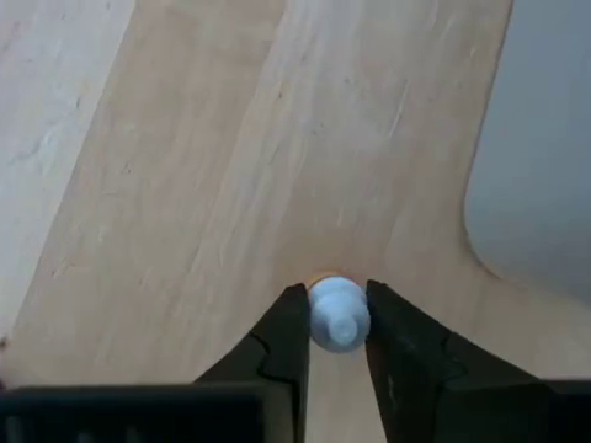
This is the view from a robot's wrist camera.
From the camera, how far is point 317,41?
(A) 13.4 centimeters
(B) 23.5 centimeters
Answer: A
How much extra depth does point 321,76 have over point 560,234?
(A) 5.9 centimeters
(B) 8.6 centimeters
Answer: A
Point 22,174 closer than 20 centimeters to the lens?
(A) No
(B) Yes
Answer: B
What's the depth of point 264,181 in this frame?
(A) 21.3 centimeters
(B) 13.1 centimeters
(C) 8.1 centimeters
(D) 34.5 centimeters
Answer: B
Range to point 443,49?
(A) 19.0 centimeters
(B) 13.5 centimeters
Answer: B
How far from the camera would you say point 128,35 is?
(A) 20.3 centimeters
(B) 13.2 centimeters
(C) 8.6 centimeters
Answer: B
